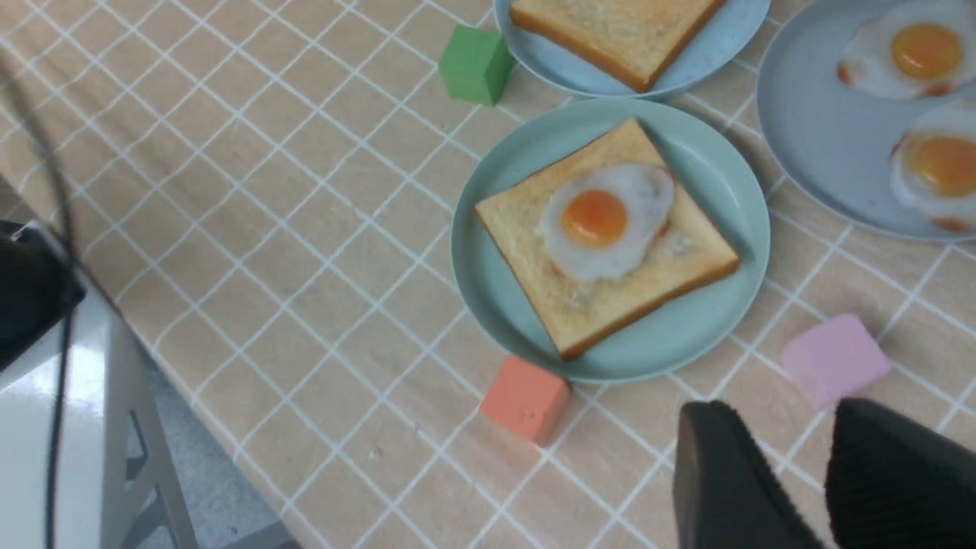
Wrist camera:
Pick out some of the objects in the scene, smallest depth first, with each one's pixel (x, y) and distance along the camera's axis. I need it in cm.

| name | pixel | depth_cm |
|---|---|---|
| pink block | [834, 359] | 34.4 |
| orange block | [528, 400] | 36.4 |
| bread slice | [691, 255] | 39.3 |
| fried egg | [933, 165] | 39.8 |
| fried egg | [602, 223] | 40.3 |
| gray plate | [836, 141] | 42.0 |
| fried egg | [923, 48] | 42.4 |
| light green plate | [711, 169] | 42.5 |
| green block | [476, 65] | 45.0 |
| light blue plate | [733, 25] | 46.1 |

